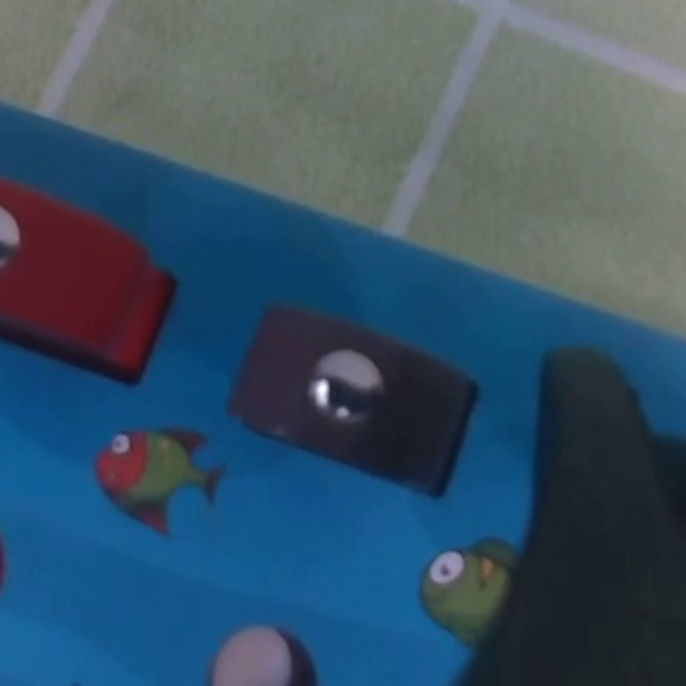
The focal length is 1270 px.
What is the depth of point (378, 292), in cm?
16.0
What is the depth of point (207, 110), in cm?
17.3
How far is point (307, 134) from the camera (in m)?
0.172
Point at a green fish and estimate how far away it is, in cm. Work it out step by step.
Location: (463, 589)
Edges: (441, 623), (494, 539)
Size in the image = sqrt((494 - 441)^2 + (623 - 539)^2) = 99 px
Physical size ≈ 1.2 cm
Depth = focal length * physical size / size in the image = 1270 * 1.2 / 99 = 15.4 cm
